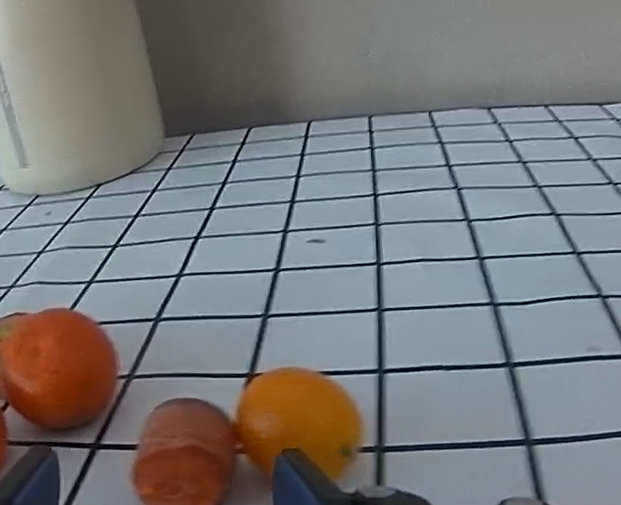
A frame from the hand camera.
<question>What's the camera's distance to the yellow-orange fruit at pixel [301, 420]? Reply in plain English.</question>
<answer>In this image, the depth of the yellow-orange fruit at pixel [301, 420] is roughly 178 millimetres.</answer>
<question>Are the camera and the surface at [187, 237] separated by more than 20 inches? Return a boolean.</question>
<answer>false</answer>
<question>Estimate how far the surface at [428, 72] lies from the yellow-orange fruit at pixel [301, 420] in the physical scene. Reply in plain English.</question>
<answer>The vector from the yellow-orange fruit at pixel [301, 420] to the surface at [428, 72] has a length of 412 millimetres.</answer>
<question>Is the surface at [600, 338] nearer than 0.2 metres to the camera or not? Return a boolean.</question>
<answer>false</answer>
